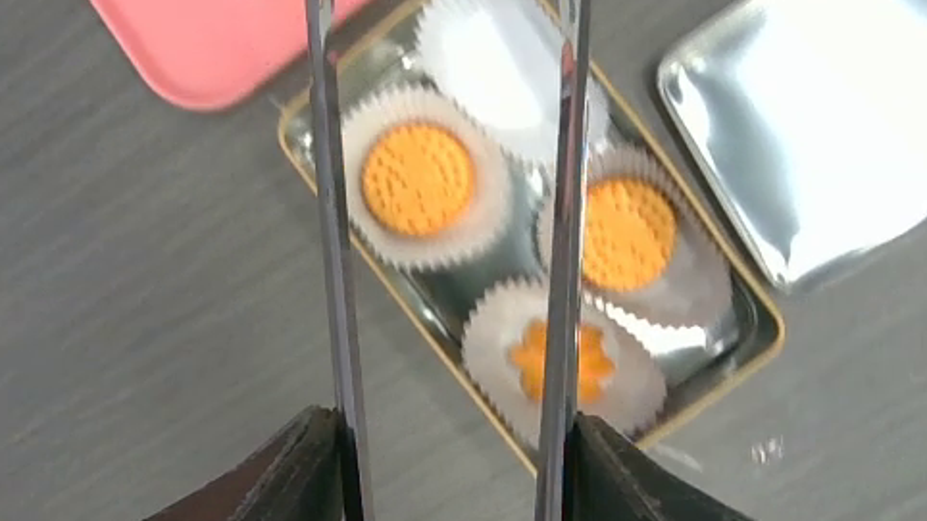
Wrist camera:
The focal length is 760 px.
**Scanning the photo bottom row first and moving up, which gets encountered later, the white paper cup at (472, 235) or the orange flower cookie at (527, 354)?**
the white paper cup

**Scanning the photo bottom row first and moving up, which gets encountered later, the white paper cup or the orange flower cookie at (527, 354)?**
the white paper cup

